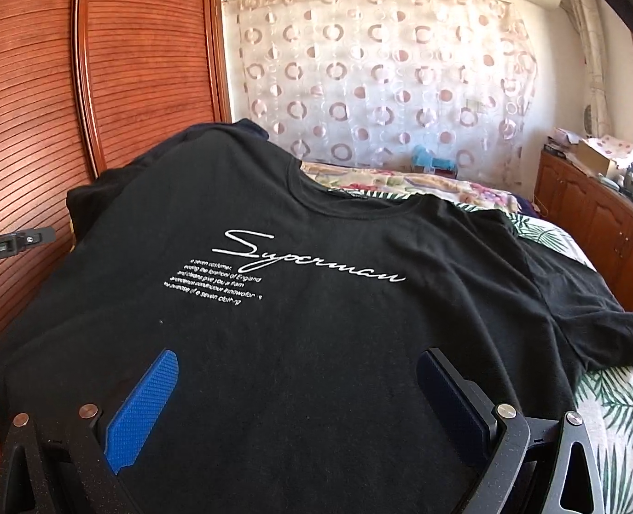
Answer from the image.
**Question:** What's the camera's distance to the spot at pixel 314,304 in m? Number only.
**Answer:** 0.219

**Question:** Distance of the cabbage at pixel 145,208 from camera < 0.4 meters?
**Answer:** Not in frame.

**Question:** Give me the depth of the black T-shirt at pixel 322,324. (in m) Number only.
**Answer:** 0.202

**Question:** Is it the spot at pixel 349,128 or the spot at pixel 422,334 that's closer to the camera?
**Answer:** spot at pixel 422,334

**Question:** Does this frame include the curtain?
**Answer:** Yes.

